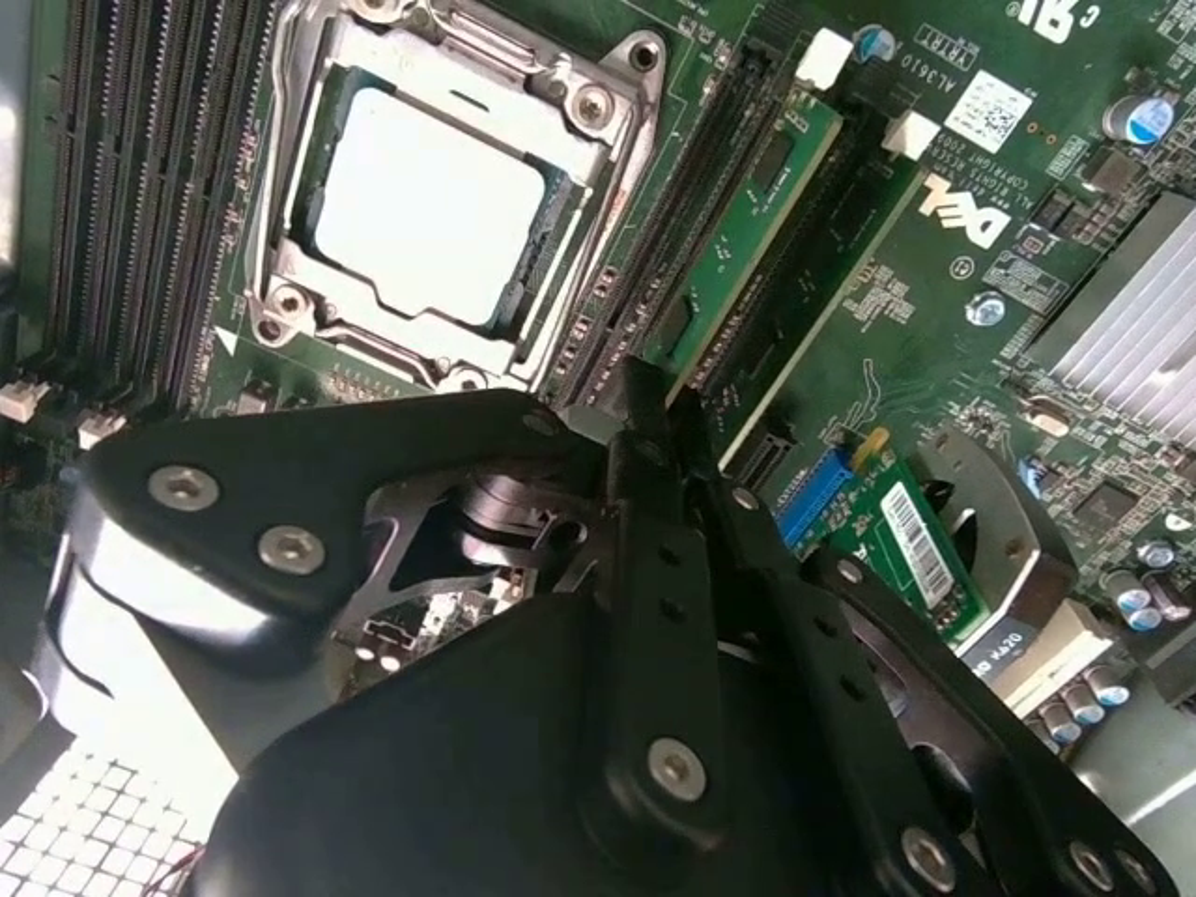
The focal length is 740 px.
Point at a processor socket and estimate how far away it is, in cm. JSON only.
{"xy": [455, 185], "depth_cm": 15.7}
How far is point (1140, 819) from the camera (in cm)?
20.5
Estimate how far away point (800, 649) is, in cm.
8.9
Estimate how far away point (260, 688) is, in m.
0.073
